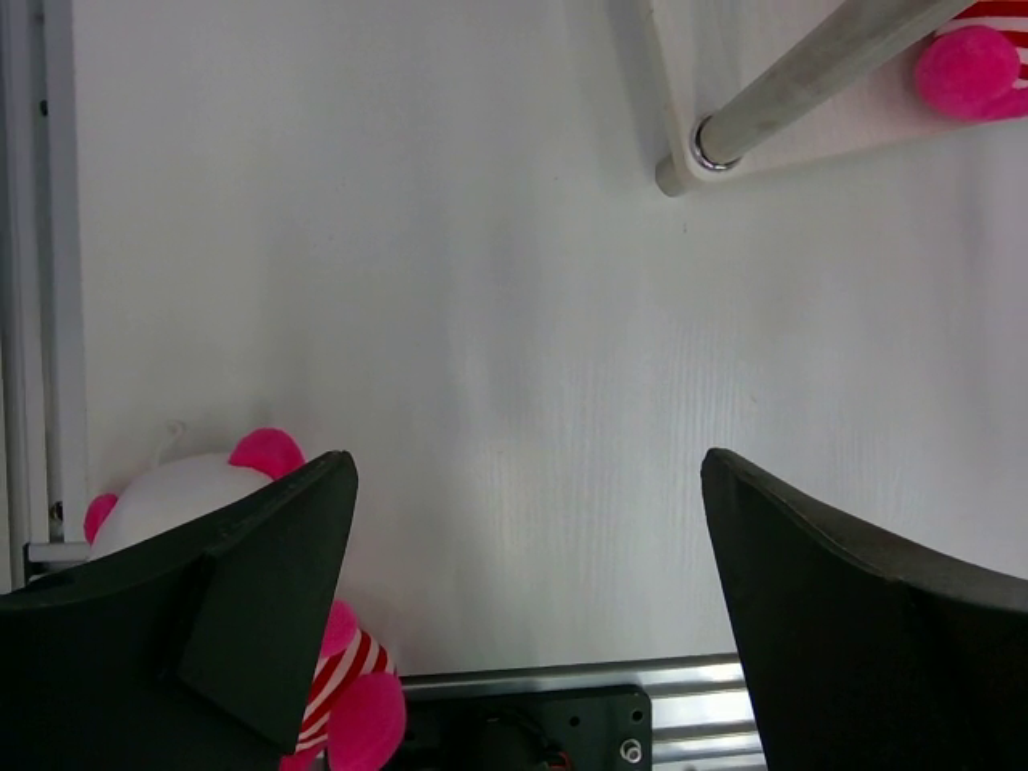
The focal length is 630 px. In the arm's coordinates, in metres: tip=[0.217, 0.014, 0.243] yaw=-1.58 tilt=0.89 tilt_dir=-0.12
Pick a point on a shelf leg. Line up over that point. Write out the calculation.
Shelf leg: at (803, 82)
Spot straight below the gripper: (478, 422)
Offset right in the picture ≈ 0.113 m
Offset up in the picture ≈ 0.133 m
Picture right, in the arm's axes = (cos(yaw), sin(yaw)) = (cos(-1.58), sin(-1.58)) = (-0.009, -1.000)
Picture up, in the arm's axes = (-sin(yaw), cos(yaw)) = (1.000, -0.009)
Move = offset right × picture right + offset up × picture up = 0.113 × (-0.009, -1.000) + 0.133 × (1.000, -0.009) = (0.132, -0.114) m
Goal = tip + move = (0.217, 0.014) + (0.132, -0.114) = (0.349, -0.100) m
Distance to move = √(0.132² + (-0.114)²) = 0.174 m
Lined up already (within 0.02 m)? 0.174 ≥ 0.02, so no
